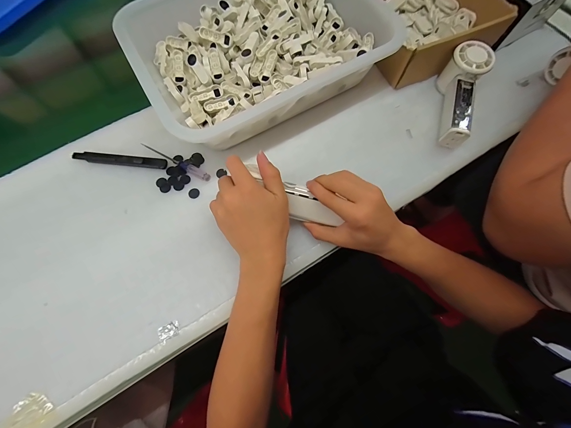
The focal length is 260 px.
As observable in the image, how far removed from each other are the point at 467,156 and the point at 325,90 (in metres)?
0.233

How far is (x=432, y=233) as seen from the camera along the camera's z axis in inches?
36.06

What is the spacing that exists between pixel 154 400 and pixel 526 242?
864 mm

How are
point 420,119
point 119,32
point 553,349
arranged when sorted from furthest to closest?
point 420,119 → point 119,32 → point 553,349

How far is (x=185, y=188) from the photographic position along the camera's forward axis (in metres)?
0.365

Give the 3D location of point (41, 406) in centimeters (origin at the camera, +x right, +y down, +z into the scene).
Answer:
(-25.8, 20.4, 27.3)

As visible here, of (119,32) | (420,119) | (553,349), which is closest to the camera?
(553,349)

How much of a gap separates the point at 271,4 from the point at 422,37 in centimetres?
27.1

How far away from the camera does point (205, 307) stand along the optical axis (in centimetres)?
31.1

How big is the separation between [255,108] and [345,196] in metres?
0.173

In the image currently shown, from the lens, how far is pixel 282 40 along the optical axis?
39.2 centimetres

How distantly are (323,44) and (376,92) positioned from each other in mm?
116

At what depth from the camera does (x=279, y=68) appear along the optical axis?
0.394m

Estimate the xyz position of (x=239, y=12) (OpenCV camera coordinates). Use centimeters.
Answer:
(-7.0, -30.8, 39.4)

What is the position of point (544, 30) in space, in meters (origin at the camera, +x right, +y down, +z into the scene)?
(0.470, -0.333, 0.468)

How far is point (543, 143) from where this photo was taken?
307 mm

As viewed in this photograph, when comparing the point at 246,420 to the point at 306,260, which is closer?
the point at 246,420

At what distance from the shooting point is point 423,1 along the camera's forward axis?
463mm

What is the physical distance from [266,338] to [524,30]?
25.20 inches

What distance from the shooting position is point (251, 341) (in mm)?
274

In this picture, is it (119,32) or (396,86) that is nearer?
(119,32)

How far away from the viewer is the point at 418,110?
16.24 inches
